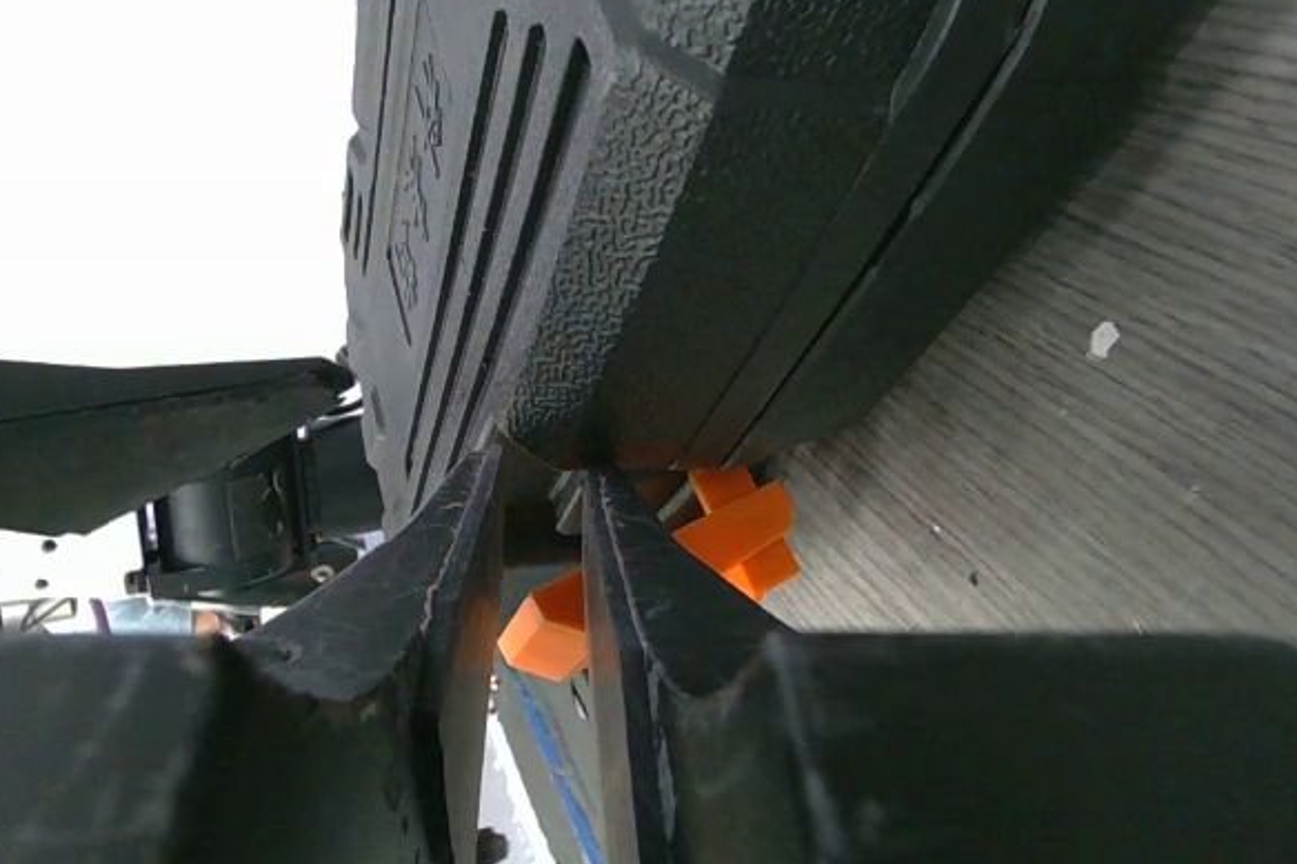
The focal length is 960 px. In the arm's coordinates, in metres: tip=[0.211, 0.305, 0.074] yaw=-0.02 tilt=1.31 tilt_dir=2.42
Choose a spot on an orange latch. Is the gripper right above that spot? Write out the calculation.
Orange latch: at (731, 538)
Going straight down, the gripper lands at: (711, 460)
Offset right in the image ≈ 0.005 m
Offset up in the image ≈ -0.012 m
Image right, in the arm's axes = (cos(yaw), sin(yaw)) = (cos(-0.02), sin(-0.02)) = (1.000, -0.020)
Image up, in the arm's axes = (-sin(yaw), cos(yaw)) = (0.020, 1.000)
Move = offset right × image right + offset up × image up = 0.005 × (1.000, -0.020) + (-0.012) × (0.020, 1.000) = (0.005, -0.012) m
New position = tip + move = (0.211, 0.305) + (0.005, -0.012) = (0.216, 0.293) m
Distance to move = √(0.005² + (-0.012)²) = 0.013 m
Lined up (within 0.02 m)? 0.013 < 0.02, so yes
